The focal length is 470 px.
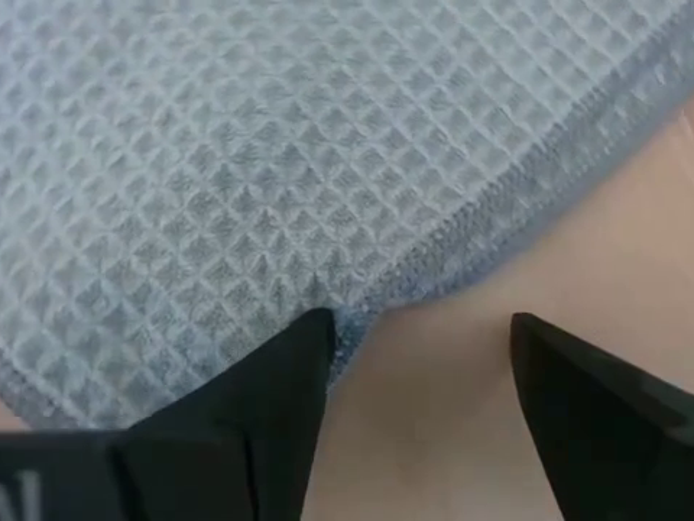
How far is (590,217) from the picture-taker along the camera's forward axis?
0.354ft

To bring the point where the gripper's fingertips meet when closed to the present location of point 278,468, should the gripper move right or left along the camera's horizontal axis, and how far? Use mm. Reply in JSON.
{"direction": "left", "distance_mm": 29}

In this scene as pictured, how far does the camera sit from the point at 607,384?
6.8 cm

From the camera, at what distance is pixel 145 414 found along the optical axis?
0.109 m

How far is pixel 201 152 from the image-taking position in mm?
115

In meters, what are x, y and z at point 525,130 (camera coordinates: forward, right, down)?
(0.108, 0.042, -0.031)

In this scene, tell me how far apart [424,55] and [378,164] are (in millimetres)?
30

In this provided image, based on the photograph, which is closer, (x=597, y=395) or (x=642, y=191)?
(x=597, y=395)

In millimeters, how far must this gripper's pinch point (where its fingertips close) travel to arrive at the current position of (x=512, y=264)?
27

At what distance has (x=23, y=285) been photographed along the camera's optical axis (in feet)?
0.374

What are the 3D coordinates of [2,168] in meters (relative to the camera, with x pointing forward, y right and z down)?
(0.119, -0.082, -0.022)

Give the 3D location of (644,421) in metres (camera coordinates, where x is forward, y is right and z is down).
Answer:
(0.058, 0.039, 0.021)

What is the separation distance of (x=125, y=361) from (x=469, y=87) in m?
0.103

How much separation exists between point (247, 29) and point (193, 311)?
0.229 feet

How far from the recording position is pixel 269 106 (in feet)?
0.376

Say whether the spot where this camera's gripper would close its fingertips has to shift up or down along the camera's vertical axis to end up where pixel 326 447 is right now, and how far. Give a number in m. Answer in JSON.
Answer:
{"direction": "down", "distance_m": 0.025}

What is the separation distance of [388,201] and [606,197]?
0.052m

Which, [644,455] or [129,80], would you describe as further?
[129,80]

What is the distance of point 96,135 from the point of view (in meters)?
0.118

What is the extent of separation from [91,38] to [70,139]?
0.085 ft

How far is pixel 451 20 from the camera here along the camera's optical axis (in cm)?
11.4

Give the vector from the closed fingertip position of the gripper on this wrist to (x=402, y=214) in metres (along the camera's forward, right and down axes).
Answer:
(0.001, -0.006, -0.029)

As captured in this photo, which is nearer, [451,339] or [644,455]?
[644,455]

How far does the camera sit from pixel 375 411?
10.8cm

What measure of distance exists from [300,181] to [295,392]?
53 millimetres
